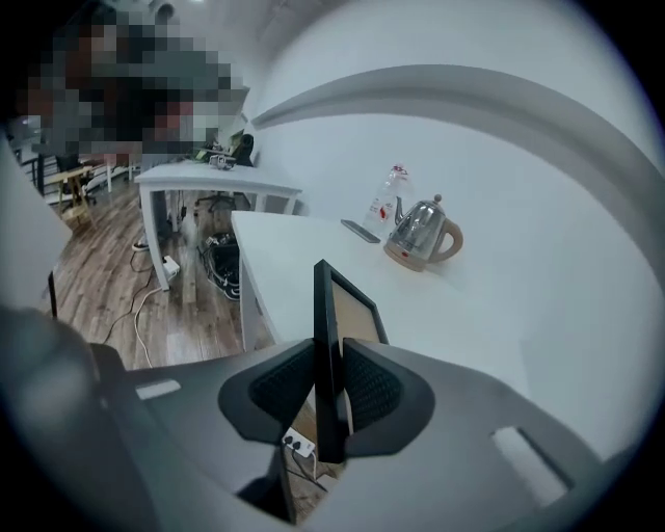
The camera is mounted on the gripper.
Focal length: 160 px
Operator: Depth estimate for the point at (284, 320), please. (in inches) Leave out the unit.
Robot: 6.8
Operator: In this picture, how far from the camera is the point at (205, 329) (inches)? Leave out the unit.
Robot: 30.0
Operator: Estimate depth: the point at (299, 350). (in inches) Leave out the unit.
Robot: 3.6
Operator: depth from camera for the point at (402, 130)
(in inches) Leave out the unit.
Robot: 21.8
